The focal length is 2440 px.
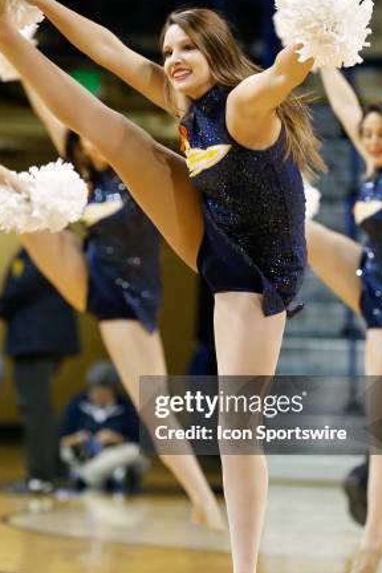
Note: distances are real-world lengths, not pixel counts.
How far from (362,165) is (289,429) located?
8846 mm

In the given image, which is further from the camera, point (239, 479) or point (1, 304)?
point (1, 304)

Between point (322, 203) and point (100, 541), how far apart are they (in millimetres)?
5969

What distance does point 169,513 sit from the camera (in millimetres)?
11854

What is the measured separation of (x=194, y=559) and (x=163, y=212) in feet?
11.0

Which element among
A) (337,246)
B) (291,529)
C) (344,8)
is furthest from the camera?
(291,529)

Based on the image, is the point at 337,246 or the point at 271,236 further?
the point at 337,246

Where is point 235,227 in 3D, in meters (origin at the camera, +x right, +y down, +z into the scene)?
(0.11, -0.14, 5.87)

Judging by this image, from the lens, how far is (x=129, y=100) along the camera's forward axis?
18941mm

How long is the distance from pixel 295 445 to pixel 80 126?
1.28m

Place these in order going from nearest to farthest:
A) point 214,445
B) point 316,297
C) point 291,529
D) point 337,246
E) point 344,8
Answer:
1. point 344,8
2. point 214,445
3. point 337,246
4. point 291,529
5. point 316,297

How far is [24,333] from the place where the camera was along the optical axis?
42.2 ft

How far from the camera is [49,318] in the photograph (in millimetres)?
12936

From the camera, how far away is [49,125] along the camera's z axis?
28.5ft

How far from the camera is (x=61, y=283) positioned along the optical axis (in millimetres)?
8771

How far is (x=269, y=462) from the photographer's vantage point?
1443 centimetres

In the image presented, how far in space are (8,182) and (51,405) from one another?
22.6 feet

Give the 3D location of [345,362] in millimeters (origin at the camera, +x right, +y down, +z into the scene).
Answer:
(963, 475, 15195)

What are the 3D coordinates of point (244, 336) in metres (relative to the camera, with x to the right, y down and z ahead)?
(0.13, 0.12, 5.77)

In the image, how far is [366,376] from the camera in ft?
26.1

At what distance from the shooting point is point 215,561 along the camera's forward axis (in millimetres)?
8980

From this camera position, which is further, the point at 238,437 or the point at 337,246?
the point at 337,246

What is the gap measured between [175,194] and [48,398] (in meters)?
6.96
